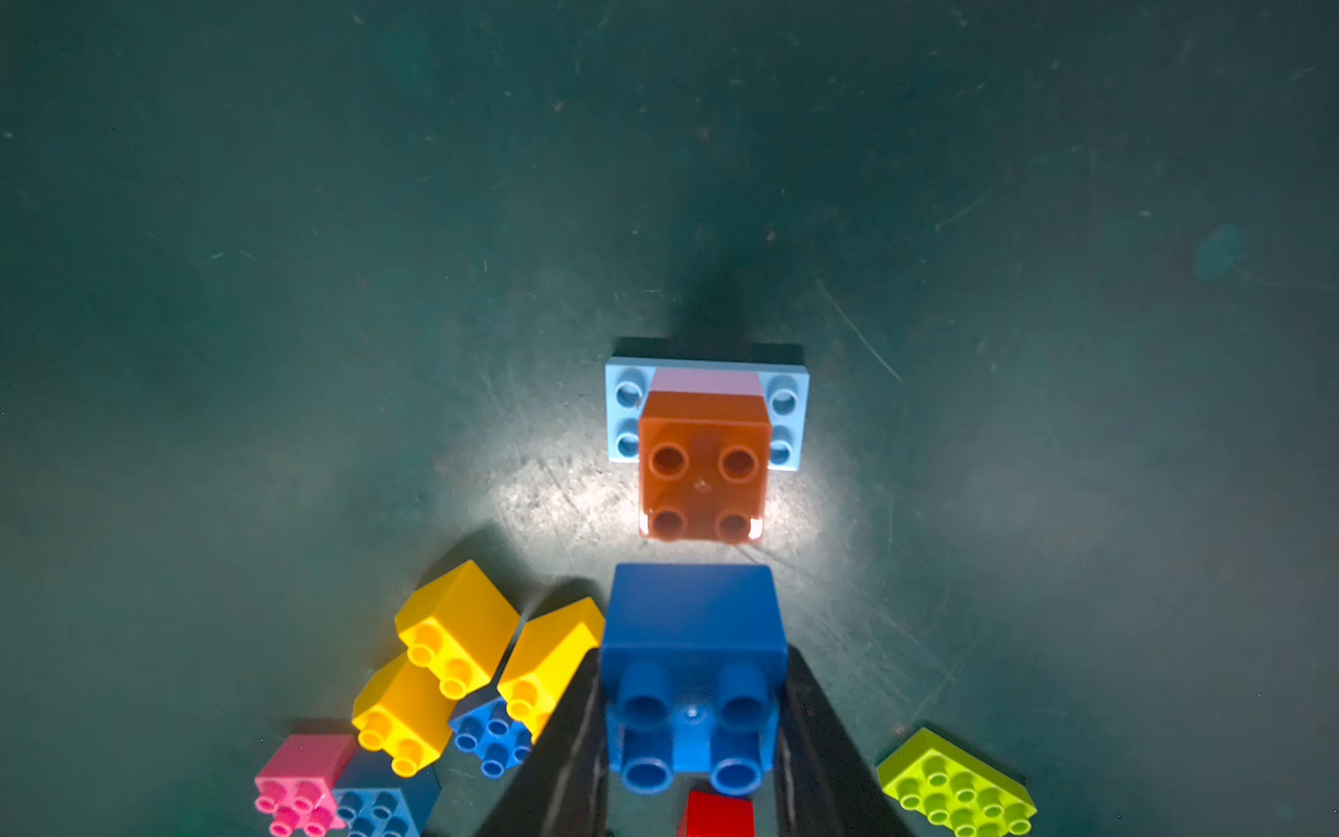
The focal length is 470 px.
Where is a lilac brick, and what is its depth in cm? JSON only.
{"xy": [707, 378], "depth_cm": 13.8}
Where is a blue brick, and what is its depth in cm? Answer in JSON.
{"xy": [691, 615], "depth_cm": 8.2}
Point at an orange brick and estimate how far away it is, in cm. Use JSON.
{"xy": [704, 464], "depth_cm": 11.2}
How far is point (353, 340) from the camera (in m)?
0.157
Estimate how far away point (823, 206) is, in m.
0.137
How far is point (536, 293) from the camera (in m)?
0.149
